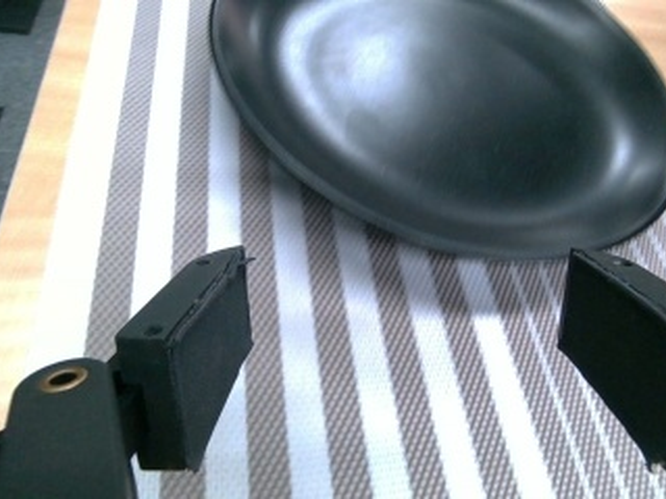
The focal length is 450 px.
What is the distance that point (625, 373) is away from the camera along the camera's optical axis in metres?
0.08

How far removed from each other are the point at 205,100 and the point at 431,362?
0.14 metres

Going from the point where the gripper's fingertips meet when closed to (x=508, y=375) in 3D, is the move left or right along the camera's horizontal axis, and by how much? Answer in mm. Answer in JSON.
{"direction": "right", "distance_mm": 42}

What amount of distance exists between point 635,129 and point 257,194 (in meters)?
0.17

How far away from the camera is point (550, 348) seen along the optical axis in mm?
158

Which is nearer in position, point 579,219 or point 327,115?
point 579,219

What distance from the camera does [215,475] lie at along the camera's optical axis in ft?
0.41

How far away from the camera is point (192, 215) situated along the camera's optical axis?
0.538 feet

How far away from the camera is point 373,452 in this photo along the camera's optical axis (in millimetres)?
133

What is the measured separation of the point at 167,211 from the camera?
16.3 cm

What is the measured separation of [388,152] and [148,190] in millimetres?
94

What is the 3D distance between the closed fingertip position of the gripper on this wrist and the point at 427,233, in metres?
0.04

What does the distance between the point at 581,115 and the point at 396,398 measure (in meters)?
0.17

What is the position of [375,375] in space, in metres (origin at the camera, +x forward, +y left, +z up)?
(0.144, -0.014, -0.040)

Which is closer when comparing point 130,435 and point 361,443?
point 130,435

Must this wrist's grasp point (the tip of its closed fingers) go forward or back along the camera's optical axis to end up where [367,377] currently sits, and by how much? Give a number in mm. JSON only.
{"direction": "forward", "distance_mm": 31}

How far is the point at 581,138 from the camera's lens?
0.667 ft

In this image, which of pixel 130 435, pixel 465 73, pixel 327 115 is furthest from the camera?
pixel 465 73

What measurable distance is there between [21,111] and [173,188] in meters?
1.04

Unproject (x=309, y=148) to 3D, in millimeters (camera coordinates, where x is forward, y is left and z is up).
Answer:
(175, 9, 39)

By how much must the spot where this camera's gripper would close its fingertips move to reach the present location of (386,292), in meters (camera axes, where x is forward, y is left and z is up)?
(0.047, -0.001, -0.008)

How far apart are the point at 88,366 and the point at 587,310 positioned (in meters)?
0.09

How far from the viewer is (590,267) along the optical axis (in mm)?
86

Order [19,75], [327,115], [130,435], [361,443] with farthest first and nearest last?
[19,75] → [327,115] → [361,443] → [130,435]

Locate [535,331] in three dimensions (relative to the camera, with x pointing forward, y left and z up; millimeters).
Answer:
(160, -75, -30)

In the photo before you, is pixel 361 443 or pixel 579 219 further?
pixel 579 219

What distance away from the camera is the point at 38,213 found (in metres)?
0.16
